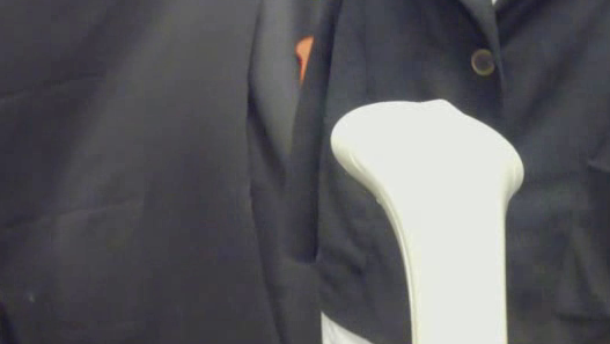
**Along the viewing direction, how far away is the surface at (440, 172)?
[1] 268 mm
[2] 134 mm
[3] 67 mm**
2

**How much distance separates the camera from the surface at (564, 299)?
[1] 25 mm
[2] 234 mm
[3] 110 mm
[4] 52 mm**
2

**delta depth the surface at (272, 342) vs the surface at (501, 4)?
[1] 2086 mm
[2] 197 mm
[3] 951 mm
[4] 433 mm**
3

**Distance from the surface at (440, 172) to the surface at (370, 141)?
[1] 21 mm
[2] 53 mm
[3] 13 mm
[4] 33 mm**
4

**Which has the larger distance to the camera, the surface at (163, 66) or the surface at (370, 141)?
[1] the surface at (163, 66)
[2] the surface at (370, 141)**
1

